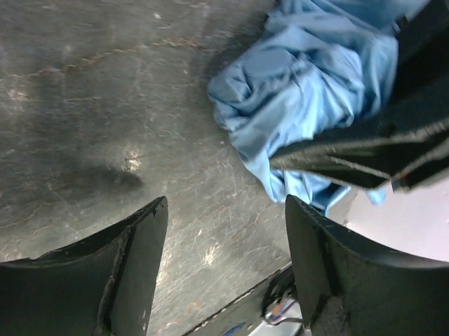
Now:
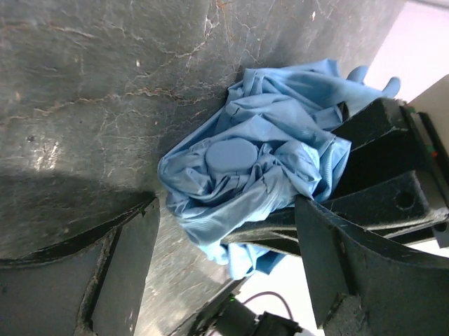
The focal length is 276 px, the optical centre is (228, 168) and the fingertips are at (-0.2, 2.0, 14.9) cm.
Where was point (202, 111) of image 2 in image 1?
[229, 60]
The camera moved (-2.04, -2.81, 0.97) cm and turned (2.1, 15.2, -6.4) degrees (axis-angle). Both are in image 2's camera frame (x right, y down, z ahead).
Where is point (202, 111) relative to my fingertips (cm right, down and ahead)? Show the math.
Match in image 1: (229, 60)
Lens distortion: small
Without the rotation = (229, 60) rotated by (-2.1, -15.2, 6.4) degrees = (167, 65)
Shift in y = 65 − 111 = -46 px
Pixels from centre = 65 − 168 = -103 px
Depth = (focal length × move down − pixels from centre × move ahead) / shift = (276 × (-2.81) − (-103) × 0.97) / (-46) = (-775.56 − (-99.91)) / (-46) = -675.65 / (-46) = 14.7 cm
Right of the camera = (x − centre x) × depth / focal length = (202 − 228) × 14.7 / 276 = -1.4 cm
Down from the camera = (y − centre y) × depth / focal length = (111 − 168) × 14.7 / 276 = -3.0 cm
From the fingertips = (right, down, depth) − fingertips = (-1.4, -3.0, 14.7) − (-0.2, 2.0, 14.9) = (-1.2, -5.0, -0.2) cm
Is that point where the fingertips would close? no
